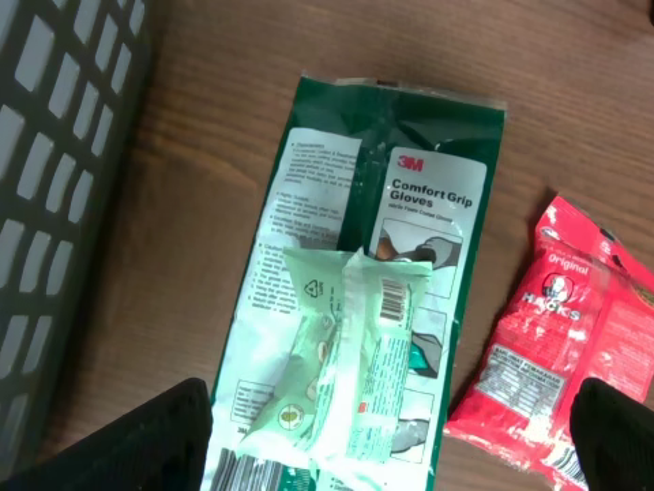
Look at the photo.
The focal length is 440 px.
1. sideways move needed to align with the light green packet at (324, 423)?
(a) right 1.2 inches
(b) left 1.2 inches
b
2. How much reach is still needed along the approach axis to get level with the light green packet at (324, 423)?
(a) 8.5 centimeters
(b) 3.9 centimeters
a
